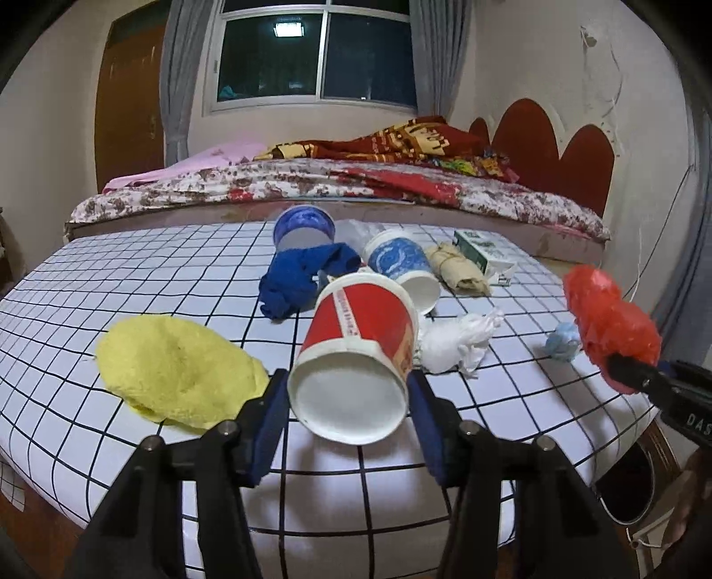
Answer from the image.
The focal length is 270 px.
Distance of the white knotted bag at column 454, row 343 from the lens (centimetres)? It's roughly 19.3 cm from the lens.
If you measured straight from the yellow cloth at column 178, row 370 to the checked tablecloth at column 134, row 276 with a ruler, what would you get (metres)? Approximately 0.278 m.
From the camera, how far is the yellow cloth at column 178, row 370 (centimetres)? Its depth is about 14.3 cm.
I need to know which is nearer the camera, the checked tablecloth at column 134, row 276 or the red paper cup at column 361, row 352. The red paper cup, by the look of it.
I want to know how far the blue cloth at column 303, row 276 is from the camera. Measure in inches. I'd say 9.9 in.
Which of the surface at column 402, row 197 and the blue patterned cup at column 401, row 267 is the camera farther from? Probably the surface at column 402, row 197.
